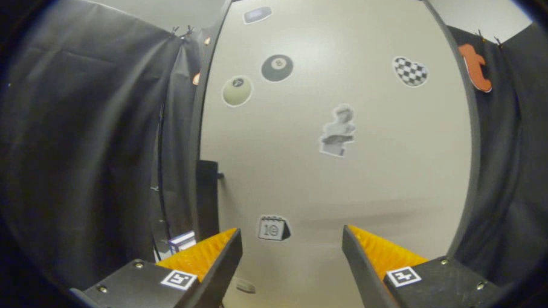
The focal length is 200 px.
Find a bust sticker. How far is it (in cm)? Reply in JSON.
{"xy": [338, 131], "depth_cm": 21.6}
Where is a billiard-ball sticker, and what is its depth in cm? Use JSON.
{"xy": [277, 67], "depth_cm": 24.3}
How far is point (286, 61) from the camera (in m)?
0.239
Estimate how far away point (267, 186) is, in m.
0.243
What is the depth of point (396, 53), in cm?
19.1
